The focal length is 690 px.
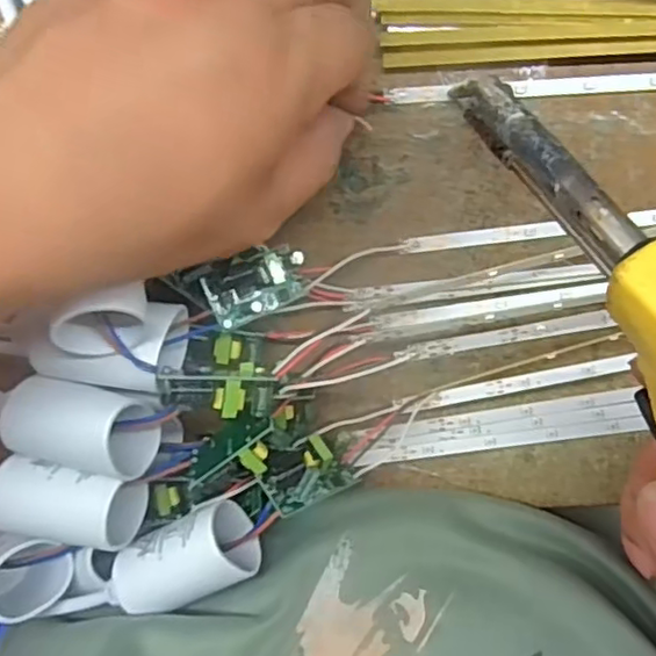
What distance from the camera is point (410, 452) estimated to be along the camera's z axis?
28.1cm

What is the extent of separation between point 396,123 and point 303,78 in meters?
0.083

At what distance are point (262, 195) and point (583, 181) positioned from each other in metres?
0.094

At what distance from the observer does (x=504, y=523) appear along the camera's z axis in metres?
0.283

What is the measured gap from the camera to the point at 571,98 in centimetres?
24.6

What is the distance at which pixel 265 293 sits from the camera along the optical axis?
10.37 inches

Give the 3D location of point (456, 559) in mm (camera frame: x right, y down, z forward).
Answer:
(51, 88, 266)

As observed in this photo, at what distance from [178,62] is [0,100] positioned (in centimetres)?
4.2

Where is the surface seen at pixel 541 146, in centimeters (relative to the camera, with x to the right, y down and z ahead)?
(6.6, -5.6, 20.3)

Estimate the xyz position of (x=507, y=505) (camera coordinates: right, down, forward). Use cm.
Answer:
(7.7, 7.4, 28.8)

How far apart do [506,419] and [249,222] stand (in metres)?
0.137

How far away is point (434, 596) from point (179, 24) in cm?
20.5

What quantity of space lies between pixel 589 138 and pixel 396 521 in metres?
0.169

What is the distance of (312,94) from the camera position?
19.0 cm

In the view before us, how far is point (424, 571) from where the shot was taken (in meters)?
0.265

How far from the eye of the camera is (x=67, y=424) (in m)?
0.259

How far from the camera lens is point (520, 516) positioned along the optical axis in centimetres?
28.7

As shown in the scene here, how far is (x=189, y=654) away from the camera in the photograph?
0.800ft
